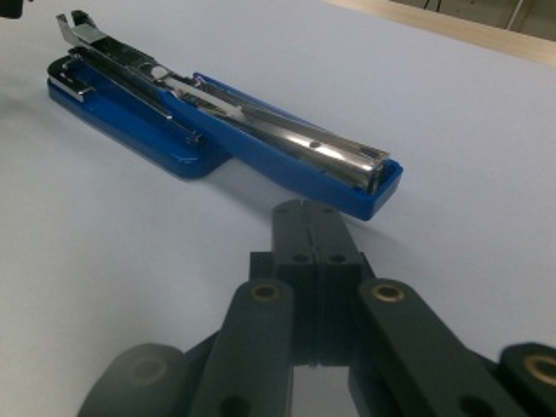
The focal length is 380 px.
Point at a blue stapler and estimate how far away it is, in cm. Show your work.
Pixel: (183, 119)
Opposite edges: (191, 178), (232, 89)
Span in the image = √((232 − 191)² + (178 − 89)²) = 98 px
Actual span ≈ 4.5 cm
Depth = focal length × actual span ÷ span in the image = 380 × 4.5 ÷ 98 = 17.4 cm
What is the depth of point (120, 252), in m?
0.15
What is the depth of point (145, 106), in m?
0.19
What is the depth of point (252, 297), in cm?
6.7
